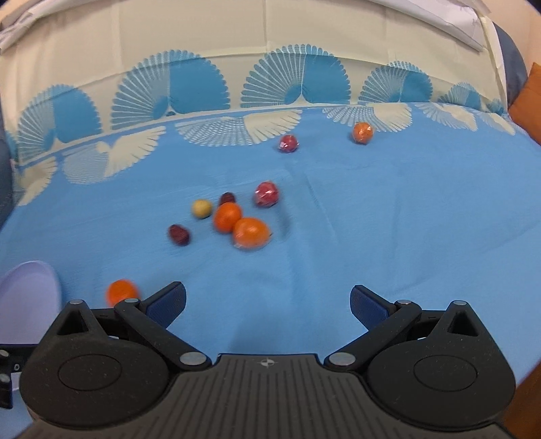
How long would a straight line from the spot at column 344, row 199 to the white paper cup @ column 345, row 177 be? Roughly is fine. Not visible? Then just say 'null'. null
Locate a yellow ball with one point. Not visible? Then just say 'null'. column 202, row 208
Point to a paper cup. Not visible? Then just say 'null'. null
